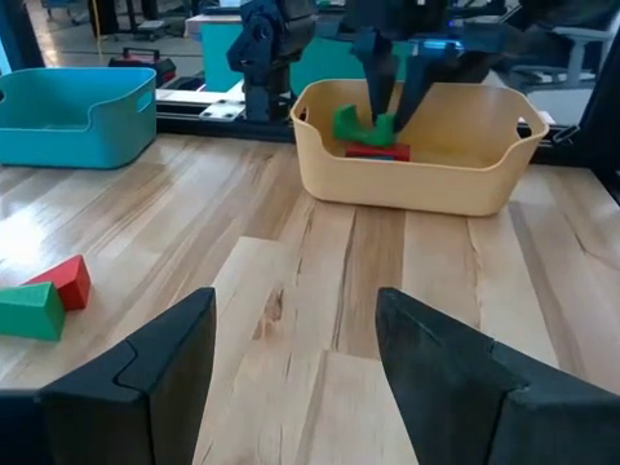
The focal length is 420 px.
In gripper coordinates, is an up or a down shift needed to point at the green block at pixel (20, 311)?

down

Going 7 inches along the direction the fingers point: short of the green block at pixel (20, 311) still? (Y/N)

N

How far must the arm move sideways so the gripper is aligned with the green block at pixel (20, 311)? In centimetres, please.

16.0 centimetres left

